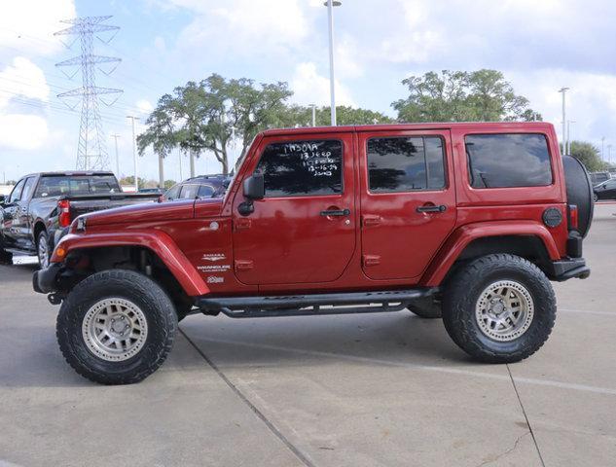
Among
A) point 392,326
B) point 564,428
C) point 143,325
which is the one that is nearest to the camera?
point 564,428

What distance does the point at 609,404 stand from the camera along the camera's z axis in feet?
14.0

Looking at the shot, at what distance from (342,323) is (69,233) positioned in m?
3.10

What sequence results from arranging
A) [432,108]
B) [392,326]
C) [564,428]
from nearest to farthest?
[564,428], [392,326], [432,108]

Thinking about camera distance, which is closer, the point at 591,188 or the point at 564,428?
the point at 564,428

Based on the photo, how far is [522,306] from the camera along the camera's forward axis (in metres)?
5.23

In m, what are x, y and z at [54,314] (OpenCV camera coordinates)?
(-3.13, 1.00, 7.62)

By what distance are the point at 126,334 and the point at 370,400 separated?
6.63 ft

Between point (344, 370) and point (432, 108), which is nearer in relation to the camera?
point (344, 370)

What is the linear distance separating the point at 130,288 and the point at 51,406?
103 centimetres

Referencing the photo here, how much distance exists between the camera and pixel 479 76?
137ft

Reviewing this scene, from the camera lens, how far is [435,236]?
16.9ft

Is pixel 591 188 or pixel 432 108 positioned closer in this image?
pixel 591 188

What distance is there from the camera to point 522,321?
5219 mm

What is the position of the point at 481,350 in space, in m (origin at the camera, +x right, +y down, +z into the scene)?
(1.44, 0.98, 5.16)

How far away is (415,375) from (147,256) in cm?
246

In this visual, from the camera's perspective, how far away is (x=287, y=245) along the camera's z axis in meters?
5.07

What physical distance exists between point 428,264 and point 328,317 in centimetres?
231

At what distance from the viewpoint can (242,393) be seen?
15.5 feet

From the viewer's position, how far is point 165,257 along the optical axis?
4906mm

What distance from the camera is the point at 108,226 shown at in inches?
199

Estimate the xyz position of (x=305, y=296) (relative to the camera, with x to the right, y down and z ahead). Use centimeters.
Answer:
(-2, 52, 512)

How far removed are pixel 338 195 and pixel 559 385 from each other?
2.25m
